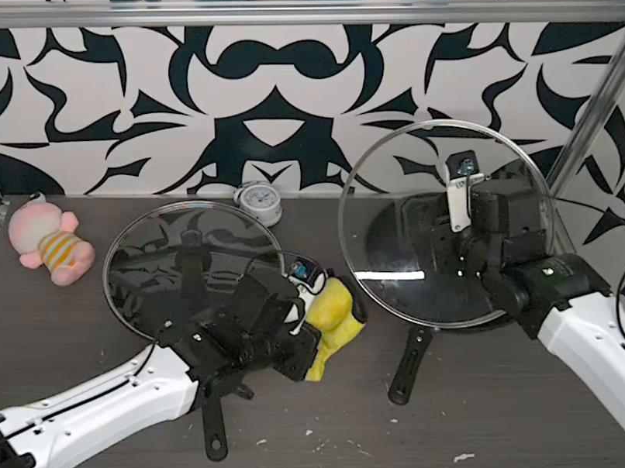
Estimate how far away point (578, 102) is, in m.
1.116
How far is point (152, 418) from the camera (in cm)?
54.1
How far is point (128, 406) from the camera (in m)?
0.520
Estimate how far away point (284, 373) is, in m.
0.734
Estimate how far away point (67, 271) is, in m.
1.054
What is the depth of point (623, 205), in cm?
104.3
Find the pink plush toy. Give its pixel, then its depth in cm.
(46, 235), 108.0 cm
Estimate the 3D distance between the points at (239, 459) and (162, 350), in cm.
39.6
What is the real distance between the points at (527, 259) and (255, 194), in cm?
65.3
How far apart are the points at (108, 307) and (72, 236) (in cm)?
20.8
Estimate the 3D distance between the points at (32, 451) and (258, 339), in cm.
26.7
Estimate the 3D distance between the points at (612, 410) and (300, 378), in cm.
33.2
